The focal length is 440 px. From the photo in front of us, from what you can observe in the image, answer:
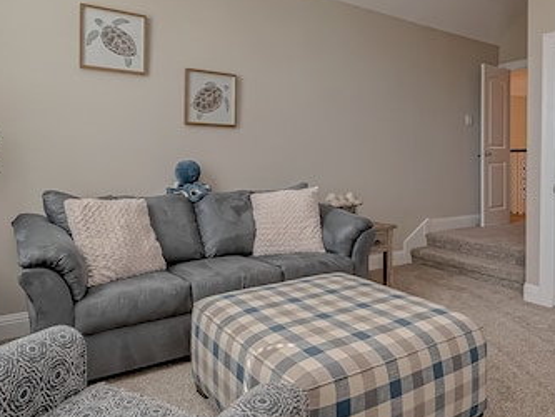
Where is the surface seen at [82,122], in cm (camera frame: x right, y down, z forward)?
(-131, -59, 297)

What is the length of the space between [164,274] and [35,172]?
1101 millimetres

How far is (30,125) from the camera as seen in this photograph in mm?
2817

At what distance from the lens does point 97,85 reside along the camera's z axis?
2989mm

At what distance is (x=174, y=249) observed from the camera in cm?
292

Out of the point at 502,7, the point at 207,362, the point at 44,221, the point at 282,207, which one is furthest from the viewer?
the point at 502,7

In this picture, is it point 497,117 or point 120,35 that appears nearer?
point 120,35

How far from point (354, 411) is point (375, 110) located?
3.42 metres

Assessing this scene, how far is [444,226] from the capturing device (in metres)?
5.09

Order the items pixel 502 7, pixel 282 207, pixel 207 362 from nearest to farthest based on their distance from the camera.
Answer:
pixel 207 362 < pixel 282 207 < pixel 502 7

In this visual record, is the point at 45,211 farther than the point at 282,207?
No

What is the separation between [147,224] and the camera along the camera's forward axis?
109 inches

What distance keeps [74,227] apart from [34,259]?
426 mm

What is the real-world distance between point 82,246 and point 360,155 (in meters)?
2.75

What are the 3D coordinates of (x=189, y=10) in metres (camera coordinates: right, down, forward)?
(-0.68, -1.53, 3.25)

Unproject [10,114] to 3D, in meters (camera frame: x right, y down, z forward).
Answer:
(-1.65, -0.60, 2.76)

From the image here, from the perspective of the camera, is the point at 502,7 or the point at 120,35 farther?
the point at 502,7

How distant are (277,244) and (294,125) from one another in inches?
48.7

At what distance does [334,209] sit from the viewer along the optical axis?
346cm

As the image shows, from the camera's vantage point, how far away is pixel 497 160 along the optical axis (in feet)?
17.7

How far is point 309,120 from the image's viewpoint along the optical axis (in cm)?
397

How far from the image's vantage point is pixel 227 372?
5.90 feet

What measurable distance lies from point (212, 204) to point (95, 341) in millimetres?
1171
